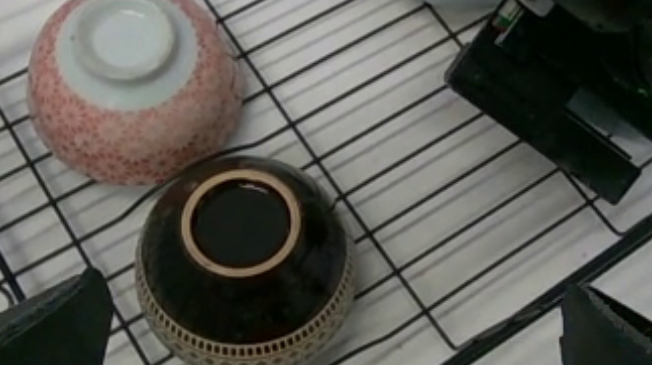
> Hey, is the dark bowl located at column 243, row 265 more than 400 millimeters away from the gripper's fingertips if you measure in a straight line?
[A] No
[B] Yes
A
> Down or up in the picture: which way must the pink speckled bowl located at column 132, row 73 go to end up at the dark bowl located at column 243, row 265?
[A] down
[B] up
A
> The dark bowl located at column 243, row 265 stays where it is. Does the pink speckled bowl located at column 132, row 73 need to be moved left or right to reach it?
[A] left
[B] right
B
